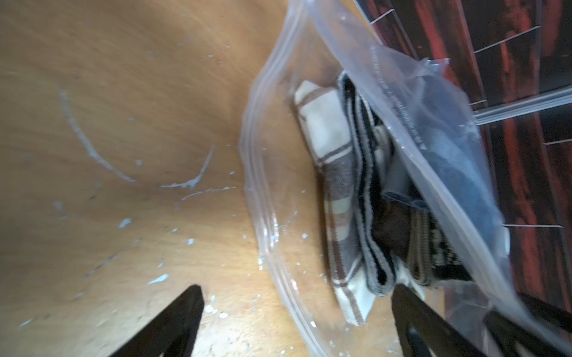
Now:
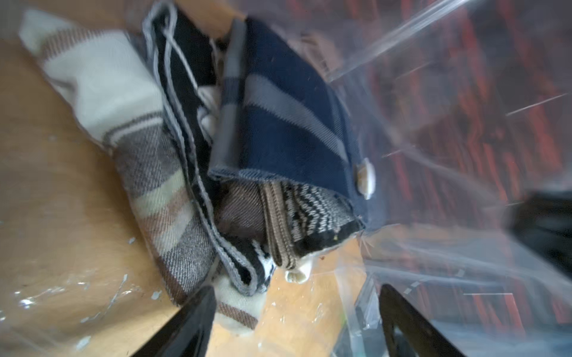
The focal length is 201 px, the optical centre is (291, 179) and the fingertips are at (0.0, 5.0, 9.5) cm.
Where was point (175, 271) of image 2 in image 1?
[342, 254]
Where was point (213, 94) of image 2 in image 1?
[384, 132]
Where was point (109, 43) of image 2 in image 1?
[330, 96]
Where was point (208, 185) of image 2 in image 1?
[373, 200]
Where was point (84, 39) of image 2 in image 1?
[322, 94]
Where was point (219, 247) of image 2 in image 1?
[366, 247]
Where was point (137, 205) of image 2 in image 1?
[334, 204]
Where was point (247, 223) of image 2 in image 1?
[396, 237]
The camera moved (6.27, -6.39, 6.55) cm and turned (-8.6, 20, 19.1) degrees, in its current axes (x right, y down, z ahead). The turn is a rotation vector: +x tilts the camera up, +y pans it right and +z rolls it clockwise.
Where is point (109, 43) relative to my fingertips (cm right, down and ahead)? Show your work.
Same point in image 1: (330, 96)
Lens distortion: small
With the camera's turn undone = (330, 96) rotated by (8.6, -20, -19.1) degrees = (223, 59)
Shift in x = 223 − 109 = 114 px
Pixels from centre = 223 − 291 = -68 px
Depth = (focal length × move right − pixels from centre × move ahead) / shift = (201 × 6.27 − (-68) × 6.55) / 114 = (1260.27 − (-445.4)) / 114 = 1705.67 / 114 = 15.0 cm
Right of the camera ≈ -13.7 cm
Down from the camera ≈ -9.7 cm
From the fingertips = (right, down, depth) − fingertips = (-13.7, -9.7, 15.0) − (0.0, 5.0, 9.5) = (-13.7, -14.7, 5.5) cm
Between the fingers? no
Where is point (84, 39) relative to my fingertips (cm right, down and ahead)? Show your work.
Same point in image 1: (322, 94)
Lens distortion: small
With the camera's turn undone = (322, 94) rotated by (8.6, -20, -19.1) degrees = (213, 58)
Shift in x = 213 − 84 = 129 px
Pixels from centre = 213 − 291 = -78 px
Depth = (focal length × move right − pixels from centre × move ahead) / shift = (201 × 6.27 − (-78) × 6.55) / 129 = (1260.27 − (-510.9)) / 129 = 1771.17 / 129 = 13.7 cm
Right of the camera ≈ -14.2 cm
Down from the camera ≈ -9.0 cm
From the fingertips = (right, down, depth) − fingertips = (-14.2, -9.0, 13.7) − (0.0, 5.0, 9.5) = (-14.2, -14.0, 4.2) cm
Between the fingers? no
